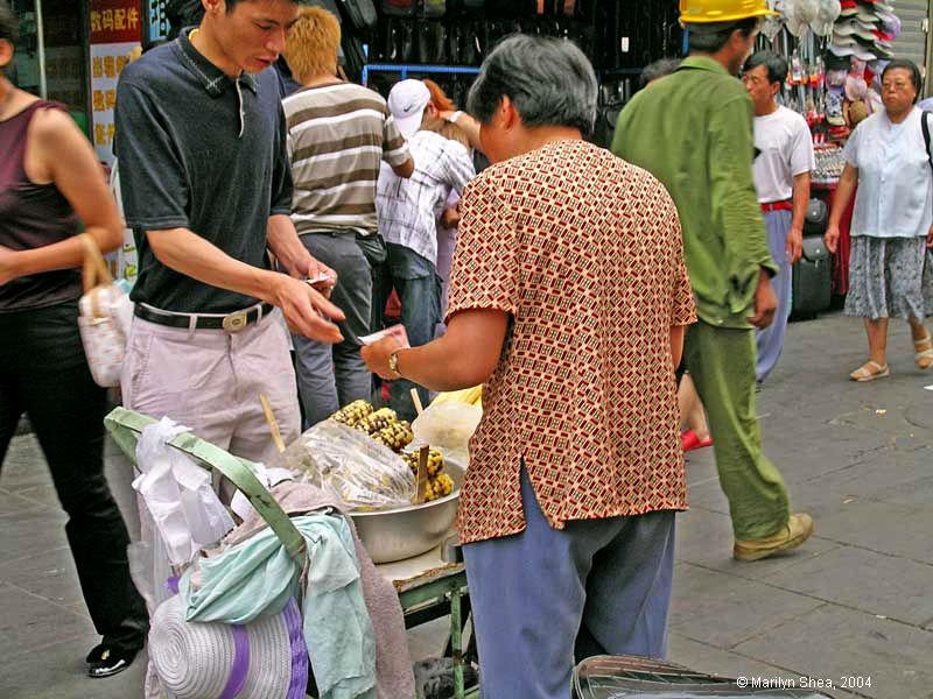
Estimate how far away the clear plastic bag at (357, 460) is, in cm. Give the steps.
Edges: (301, 434), (409, 506)
True span ≈ 31.6 cm
Apparent span = √((409 - 301)² + (506 - 434)²) = 130 px
Focal length ≈ 1290 px
Distance from the camera = focal length × true span / apparent span = 1290 × 31.6 / 130 = 313.6 cm
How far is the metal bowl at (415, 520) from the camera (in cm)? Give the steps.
Edges: (356, 530), (464, 471)
True span ≈ 28.9 cm
Apparent span = √((464 - 356)² + (530 - 471)²) = 123 px
Distance from the camera = focal length × true span / apparent span = 1290 × 28.9 / 123 = 303.1 cm
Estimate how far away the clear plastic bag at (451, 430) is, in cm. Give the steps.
Edges: (479, 404), (461, 467)
True span ≈ 18.2 cm
Apparent span = √((479 - 461)² + (467 - 404)²) = 66 px
Distance from the camera = focal length × true span / apparent span = 1290 × 18.2 / 66 = 355.7 cm
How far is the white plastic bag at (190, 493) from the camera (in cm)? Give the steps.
Edges: (146, 426), (203, 550)
True span ≈ 30.2 cm
Apparent span = √((203 - 146)² + (550 - 426)²) = 136 px
Distance from the camera = focal length × true span / apparent span = 1290 × 30.2 / 136 = 286.5 cm
